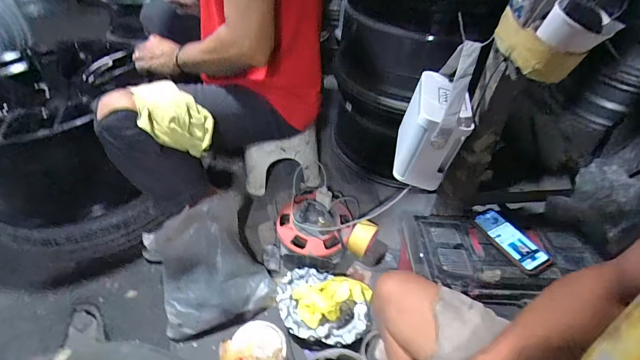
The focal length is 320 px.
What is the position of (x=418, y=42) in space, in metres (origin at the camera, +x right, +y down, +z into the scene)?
(0.232, -0.325, 0.766)

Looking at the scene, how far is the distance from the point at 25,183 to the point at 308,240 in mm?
652

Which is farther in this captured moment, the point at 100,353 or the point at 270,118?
the point at 270,118

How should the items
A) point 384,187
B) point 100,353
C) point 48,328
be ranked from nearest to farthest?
point 100,353
point 48,328
point 384,187

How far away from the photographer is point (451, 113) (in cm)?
55.9

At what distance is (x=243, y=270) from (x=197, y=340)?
0.18 metres

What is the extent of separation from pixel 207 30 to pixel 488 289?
805mm

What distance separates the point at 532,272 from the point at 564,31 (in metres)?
0.45

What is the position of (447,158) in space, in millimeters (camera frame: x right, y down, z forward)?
(244, -41, 620)

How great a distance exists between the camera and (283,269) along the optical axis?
84.3 centimetres

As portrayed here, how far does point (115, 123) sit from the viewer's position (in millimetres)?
538

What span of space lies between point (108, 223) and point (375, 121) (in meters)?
0.74

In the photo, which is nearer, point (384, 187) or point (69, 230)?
point (69, 230)

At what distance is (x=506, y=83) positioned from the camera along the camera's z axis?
0.52m

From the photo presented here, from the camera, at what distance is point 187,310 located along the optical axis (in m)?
0.72

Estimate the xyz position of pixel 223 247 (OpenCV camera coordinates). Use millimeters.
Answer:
(-217, 153, 732)

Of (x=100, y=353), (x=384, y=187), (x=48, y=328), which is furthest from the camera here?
(x=384, y=187)

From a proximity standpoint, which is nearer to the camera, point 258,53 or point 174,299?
point 258,53

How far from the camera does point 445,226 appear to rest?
0.73 metres

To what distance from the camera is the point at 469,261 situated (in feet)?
2.19

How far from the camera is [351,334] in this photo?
71.4 centimetres

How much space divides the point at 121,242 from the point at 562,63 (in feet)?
3.19

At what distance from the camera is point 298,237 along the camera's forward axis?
0.84 meters
